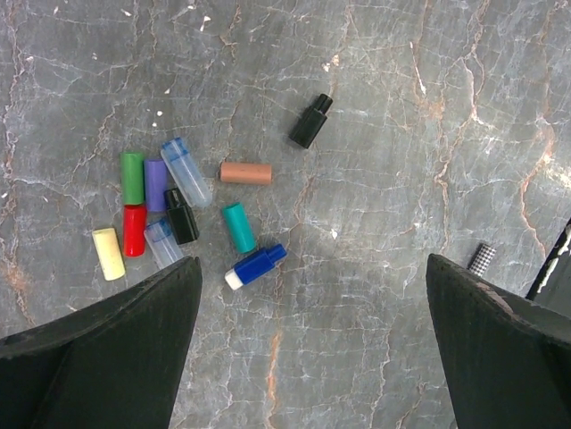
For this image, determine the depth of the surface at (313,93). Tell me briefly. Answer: The depth of the surface at (313,93) is 23.8 cm.
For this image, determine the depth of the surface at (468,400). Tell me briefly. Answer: The depth of the surface at (468,400) is 10.3 cm.
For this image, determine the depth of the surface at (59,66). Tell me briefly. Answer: The depth of the surface at (59,66) is 22.6 cm.
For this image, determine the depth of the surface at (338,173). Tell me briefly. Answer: The depth of the surface at (338,173) is 25.0 cm.
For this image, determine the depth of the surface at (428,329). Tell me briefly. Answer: The depth of the surface at (428,329) is 28.0 cm.
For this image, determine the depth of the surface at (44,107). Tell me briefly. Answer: The depth of the surface at (44,107) is 23.0 cm.
